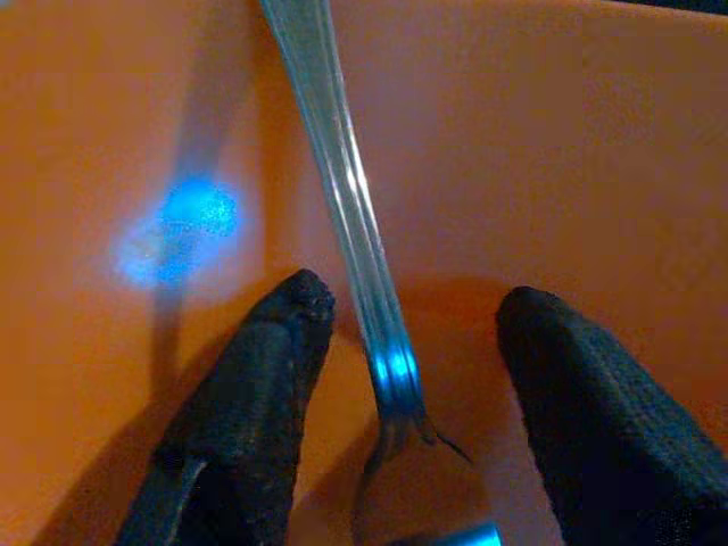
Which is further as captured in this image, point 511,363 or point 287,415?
point 511,363

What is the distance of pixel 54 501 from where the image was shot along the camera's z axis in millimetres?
81

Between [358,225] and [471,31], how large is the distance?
4.7 cm

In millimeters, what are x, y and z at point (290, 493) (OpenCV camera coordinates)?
(-12, 36, 77)

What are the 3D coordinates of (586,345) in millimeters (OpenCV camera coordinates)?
(36, 11, 74)

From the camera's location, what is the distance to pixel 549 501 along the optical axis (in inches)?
3.04

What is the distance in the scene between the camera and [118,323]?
3.41 inches

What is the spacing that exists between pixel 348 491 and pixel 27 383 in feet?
0.211

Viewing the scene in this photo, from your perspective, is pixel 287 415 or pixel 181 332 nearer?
pixel 287 415

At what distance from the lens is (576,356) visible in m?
0.073

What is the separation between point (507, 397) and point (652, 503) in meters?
0.047

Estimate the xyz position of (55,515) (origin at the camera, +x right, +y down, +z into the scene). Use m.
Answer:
(-0.054, 0.041, 0.080)

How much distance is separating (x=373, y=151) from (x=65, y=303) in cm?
6.9

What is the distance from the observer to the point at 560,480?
0.073 m

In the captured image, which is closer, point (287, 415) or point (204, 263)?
point (287, 415)

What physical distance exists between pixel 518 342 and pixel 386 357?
27mm

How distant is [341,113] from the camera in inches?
3.79

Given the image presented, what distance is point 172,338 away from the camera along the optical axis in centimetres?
9.4

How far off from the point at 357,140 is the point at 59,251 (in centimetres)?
6.4

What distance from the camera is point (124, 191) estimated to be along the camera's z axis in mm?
89

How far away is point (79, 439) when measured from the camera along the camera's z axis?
8.5cm
